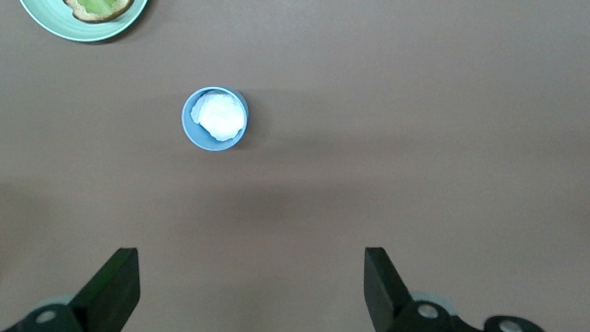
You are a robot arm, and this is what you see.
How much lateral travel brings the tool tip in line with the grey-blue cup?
Left: 9.6 centimeters.
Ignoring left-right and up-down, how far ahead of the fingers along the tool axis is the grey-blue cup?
35.1 centimeters.
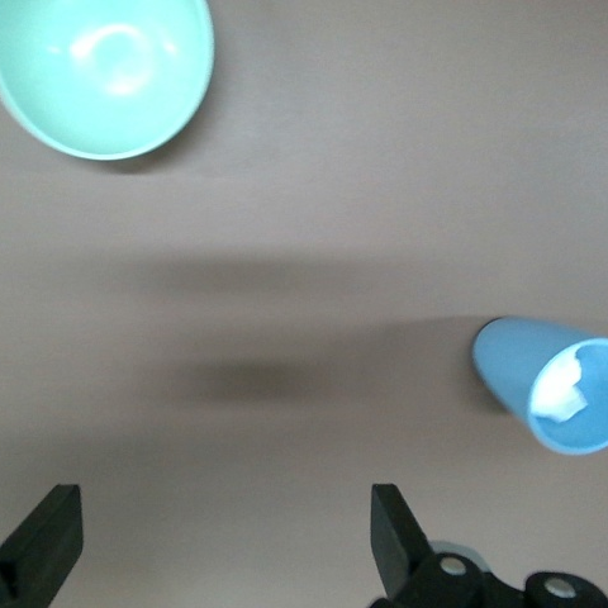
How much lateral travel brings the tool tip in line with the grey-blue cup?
Right: 19.1 centimeters.
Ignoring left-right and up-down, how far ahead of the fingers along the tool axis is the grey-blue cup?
17.2 centimeters.
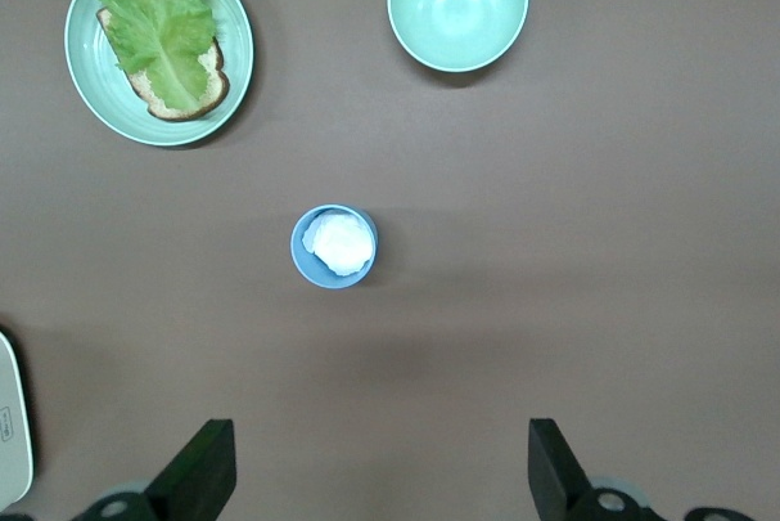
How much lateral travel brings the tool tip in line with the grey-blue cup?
Left: 9.5 centimeters.
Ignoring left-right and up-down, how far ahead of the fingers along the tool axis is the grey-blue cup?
35.0 centimeters.
